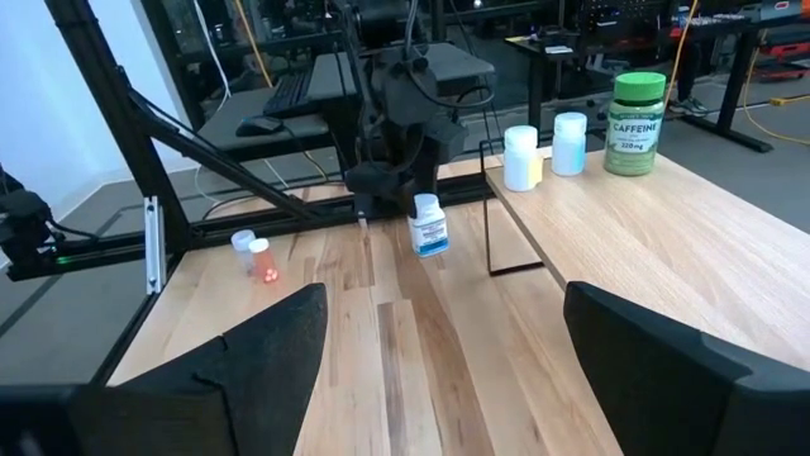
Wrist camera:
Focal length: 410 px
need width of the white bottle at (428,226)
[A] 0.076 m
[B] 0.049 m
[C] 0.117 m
B

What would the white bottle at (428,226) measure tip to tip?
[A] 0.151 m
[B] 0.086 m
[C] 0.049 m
B

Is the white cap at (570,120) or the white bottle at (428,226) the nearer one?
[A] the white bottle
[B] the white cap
B

